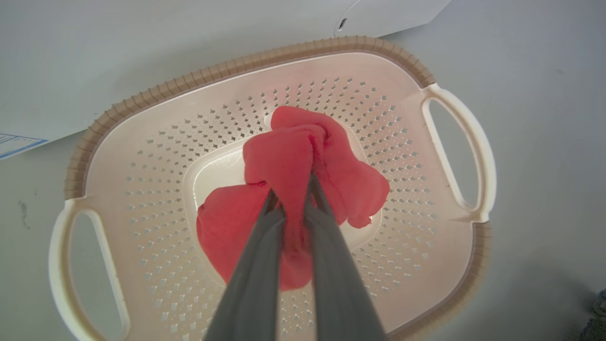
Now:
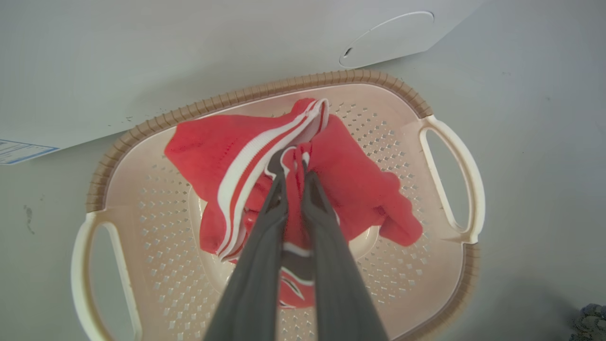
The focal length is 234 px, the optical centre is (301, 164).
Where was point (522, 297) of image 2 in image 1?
[536, 281]
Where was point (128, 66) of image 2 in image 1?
[102, 43]
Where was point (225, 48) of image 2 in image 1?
[205, 19]
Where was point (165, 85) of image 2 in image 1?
[147, 65]
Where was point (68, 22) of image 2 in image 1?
out of view
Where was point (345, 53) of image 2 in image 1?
[340, 25]
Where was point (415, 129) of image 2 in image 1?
[417, 100]
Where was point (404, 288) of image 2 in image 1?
[409, 273]
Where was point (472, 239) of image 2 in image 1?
[483, 218]
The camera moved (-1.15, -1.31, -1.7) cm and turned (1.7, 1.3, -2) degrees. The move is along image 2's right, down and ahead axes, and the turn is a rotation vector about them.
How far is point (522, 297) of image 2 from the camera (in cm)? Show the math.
In image 1: (536, 281)
Lens distortion: too large to triangulate
Estimated depth ≈ 36.8 cm
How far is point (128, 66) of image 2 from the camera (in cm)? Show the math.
In image 1: (102, 43)
Lens distortion: too large to triangulate
Estimated depth ≈ 19.7 cm
